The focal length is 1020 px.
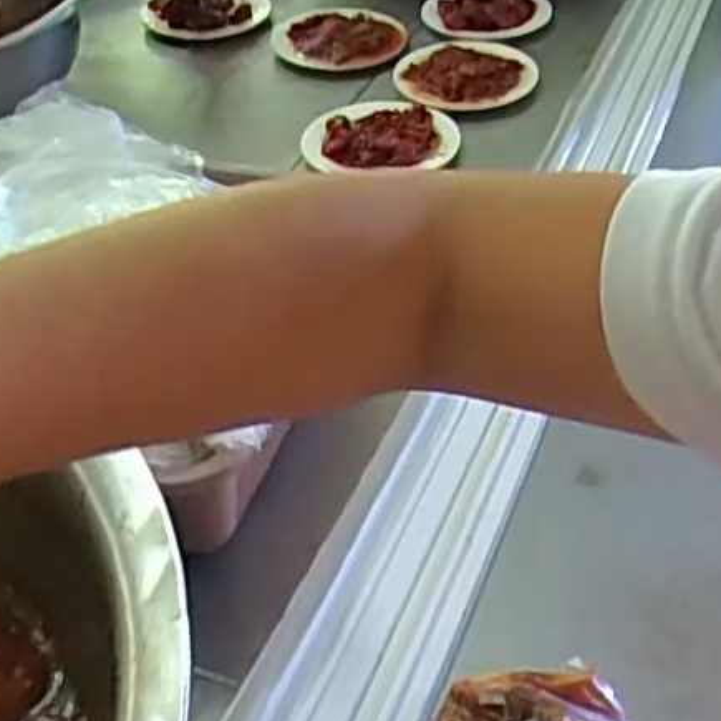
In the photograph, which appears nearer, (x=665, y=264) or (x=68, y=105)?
(x=665, y=264)

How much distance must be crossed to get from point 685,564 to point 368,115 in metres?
0.571

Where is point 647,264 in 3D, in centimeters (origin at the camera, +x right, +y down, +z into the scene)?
(7.6, -2.6, 26.6)

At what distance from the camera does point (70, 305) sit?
0.814 feet

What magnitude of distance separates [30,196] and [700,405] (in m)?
0.566

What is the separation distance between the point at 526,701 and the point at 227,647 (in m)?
0.175

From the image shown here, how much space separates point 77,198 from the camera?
708 millimetres

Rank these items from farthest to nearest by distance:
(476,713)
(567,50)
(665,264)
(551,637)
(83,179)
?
(567,50)
(83,179)
(551,637)
(476,713)
(665,264)

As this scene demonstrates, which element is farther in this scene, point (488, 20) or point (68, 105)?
point (488, 20)

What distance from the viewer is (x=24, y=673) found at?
1.722 feet

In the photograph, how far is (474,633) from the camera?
1.845ft

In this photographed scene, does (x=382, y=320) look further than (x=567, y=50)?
No

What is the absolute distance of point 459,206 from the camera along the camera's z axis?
0.305 m

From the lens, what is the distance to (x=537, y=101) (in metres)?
1.028

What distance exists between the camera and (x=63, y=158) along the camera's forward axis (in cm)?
72.8

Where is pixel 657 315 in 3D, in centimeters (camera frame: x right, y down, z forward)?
(7.8, -1.2, 26.2)

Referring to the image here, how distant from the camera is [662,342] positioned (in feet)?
0.853

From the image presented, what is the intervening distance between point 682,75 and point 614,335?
2.932 feet

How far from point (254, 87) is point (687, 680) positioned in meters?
0.778

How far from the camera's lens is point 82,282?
0.251 meters

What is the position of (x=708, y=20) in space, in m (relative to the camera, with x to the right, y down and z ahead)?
(0.406, -0.397, 1.164)

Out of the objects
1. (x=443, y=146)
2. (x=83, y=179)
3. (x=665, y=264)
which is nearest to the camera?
(x=665, y=264)
